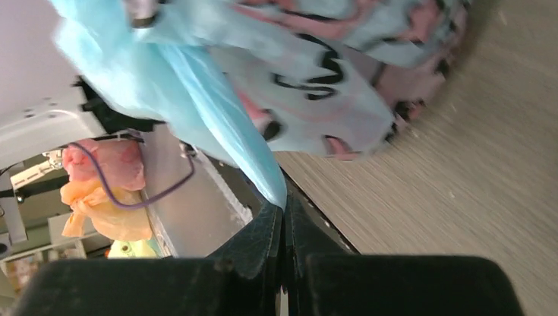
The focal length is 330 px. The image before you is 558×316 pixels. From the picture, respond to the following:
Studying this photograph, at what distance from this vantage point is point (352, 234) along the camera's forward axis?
0.307 metres

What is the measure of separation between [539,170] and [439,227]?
0.251 ft

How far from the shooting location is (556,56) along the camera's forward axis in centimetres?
16.3

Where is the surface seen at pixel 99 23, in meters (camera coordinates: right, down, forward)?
(-0.071, -0.053, 0.131)

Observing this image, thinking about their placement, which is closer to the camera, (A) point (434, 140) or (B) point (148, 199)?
(A) point (434, 140)

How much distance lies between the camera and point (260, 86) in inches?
6.33

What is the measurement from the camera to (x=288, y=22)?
143 millimetres

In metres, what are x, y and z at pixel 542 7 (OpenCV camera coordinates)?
(0.136, -0.077, 0.164)

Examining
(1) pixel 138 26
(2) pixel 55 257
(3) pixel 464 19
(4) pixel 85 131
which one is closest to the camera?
(1) pixel 138 26

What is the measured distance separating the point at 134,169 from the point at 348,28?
818mm

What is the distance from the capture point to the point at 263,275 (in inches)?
2.39

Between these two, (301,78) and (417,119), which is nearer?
(301,78)

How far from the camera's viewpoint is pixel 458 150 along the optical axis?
0.698 ft

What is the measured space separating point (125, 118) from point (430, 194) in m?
0.393

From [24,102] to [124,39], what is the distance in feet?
2.350

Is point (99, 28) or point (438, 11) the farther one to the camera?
point (438, 11)

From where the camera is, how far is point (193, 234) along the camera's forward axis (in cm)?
66.8

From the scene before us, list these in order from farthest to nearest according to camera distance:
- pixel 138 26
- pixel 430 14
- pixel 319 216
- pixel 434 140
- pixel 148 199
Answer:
pixel 148 199, pixel 319 216, pixel 434 140, pixel 430 14, pixel 138 26

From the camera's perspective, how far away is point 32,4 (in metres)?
0.606

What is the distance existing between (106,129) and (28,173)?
1.060 meters

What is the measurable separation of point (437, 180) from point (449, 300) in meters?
0.220

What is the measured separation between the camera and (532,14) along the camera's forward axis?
6.60 inches

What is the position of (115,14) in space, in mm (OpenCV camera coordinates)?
(-64, -56, 130)
